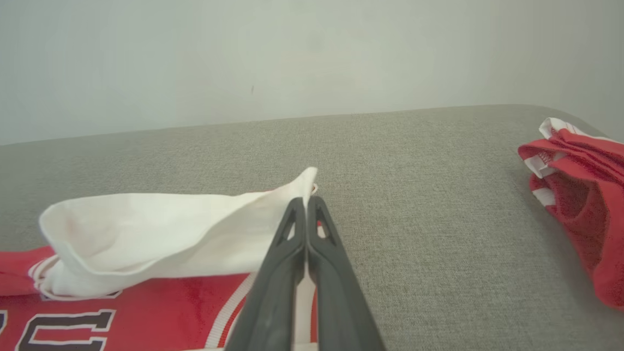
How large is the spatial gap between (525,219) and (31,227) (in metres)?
0.404

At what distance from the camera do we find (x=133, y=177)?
0.281m

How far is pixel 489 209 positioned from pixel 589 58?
0.490 meters

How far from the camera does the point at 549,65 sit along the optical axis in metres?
0.464

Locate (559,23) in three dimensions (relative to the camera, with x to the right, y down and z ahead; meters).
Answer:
(0.405, -0.249, 0.430)

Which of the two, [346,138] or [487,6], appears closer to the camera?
[346,138]

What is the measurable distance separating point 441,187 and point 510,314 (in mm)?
107

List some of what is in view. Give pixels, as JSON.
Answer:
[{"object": "white sleeve", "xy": [184, 226]}]

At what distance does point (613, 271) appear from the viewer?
0.401 feet

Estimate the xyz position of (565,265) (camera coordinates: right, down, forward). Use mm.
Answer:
(156, 54, 152)

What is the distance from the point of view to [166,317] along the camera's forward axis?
0.148m

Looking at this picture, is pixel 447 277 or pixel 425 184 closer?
pixel 447 277

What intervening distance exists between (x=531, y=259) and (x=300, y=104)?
0.456m

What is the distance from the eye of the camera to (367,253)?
173 mm

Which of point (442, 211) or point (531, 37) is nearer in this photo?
point (442, 211)

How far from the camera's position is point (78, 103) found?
0.571m

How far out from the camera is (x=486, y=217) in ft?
0.617

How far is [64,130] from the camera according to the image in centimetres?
60.6
